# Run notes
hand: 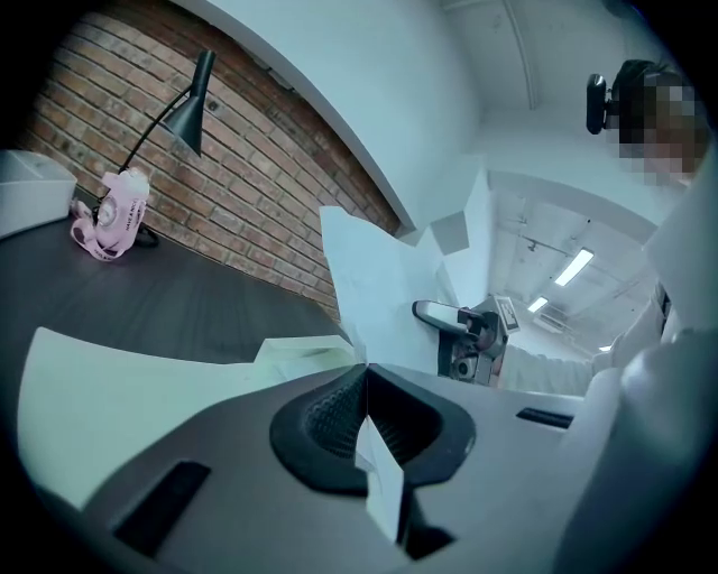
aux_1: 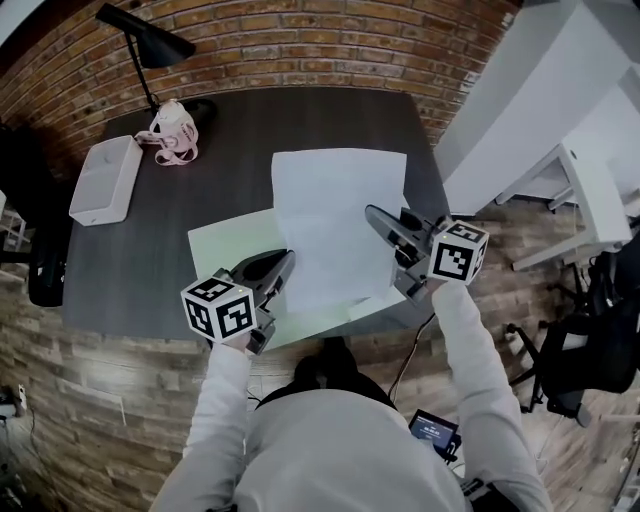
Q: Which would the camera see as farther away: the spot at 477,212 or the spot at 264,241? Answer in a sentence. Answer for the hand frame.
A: The spot at 477,212 is deeper.
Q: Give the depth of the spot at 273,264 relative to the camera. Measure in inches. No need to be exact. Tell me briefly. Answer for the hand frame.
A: Maybe 26 inches.
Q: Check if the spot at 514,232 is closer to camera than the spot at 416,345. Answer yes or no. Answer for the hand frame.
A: No.
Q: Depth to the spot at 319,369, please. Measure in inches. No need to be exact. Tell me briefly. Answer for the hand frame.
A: 13 inches, roughly.
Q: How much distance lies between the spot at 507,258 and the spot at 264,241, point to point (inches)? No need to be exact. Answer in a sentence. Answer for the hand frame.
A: I'd say 170 inches.
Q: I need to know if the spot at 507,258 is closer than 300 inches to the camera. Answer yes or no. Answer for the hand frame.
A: Yes.
